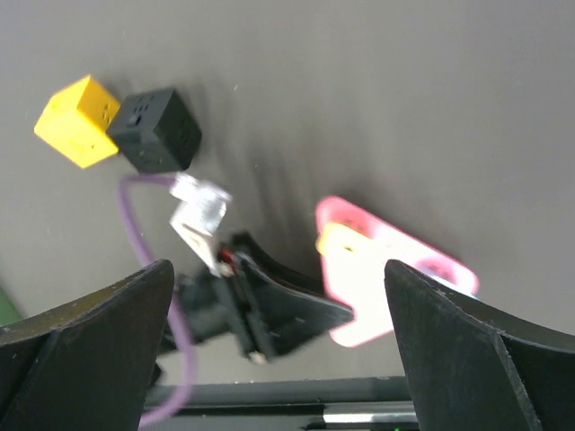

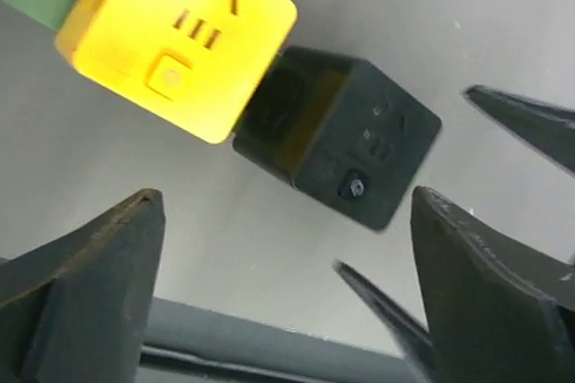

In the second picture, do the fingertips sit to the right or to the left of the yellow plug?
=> right
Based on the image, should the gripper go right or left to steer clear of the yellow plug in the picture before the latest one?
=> right
